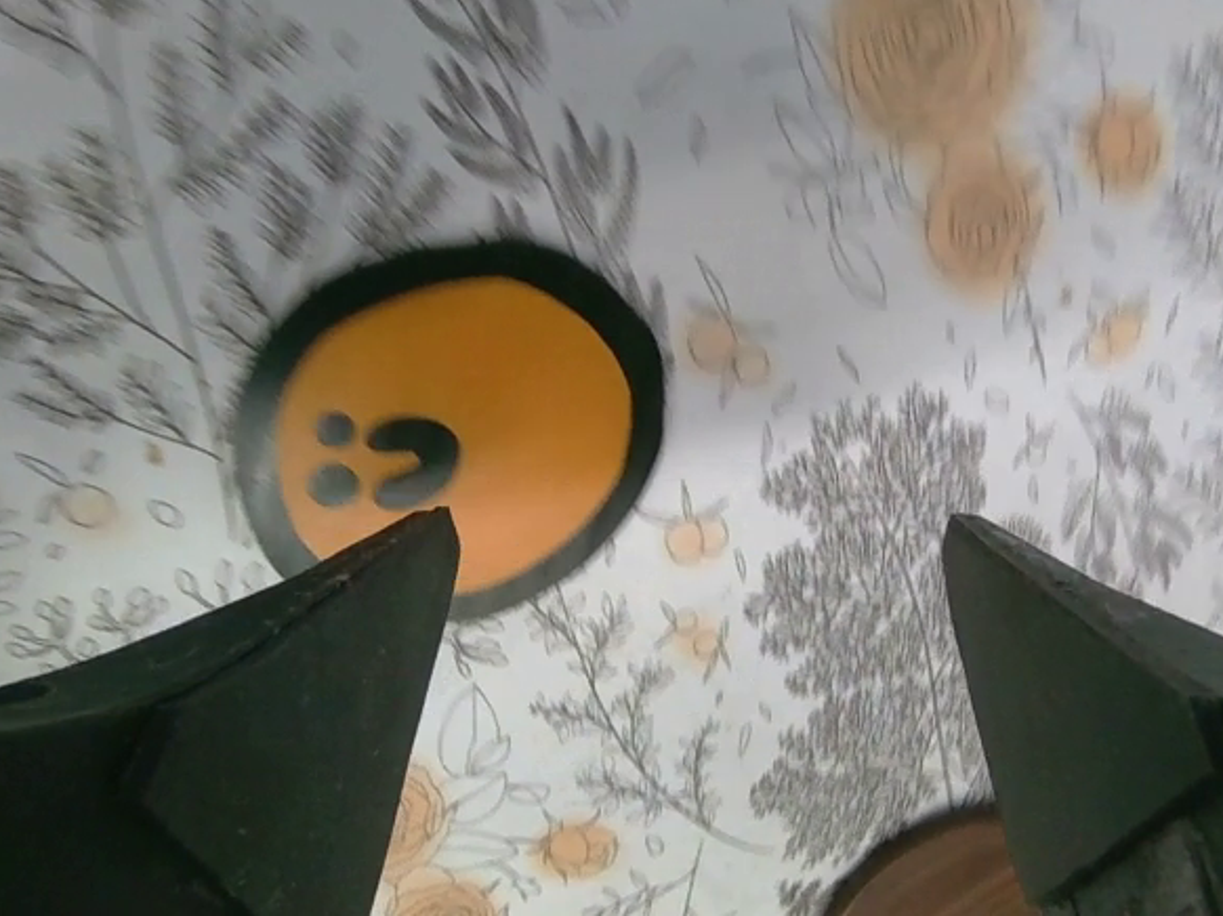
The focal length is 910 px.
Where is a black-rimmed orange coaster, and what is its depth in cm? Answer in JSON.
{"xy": [457, 423], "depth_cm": 18.8}
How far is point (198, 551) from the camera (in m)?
0.18
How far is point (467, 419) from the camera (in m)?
0.19
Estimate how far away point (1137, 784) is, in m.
0.08
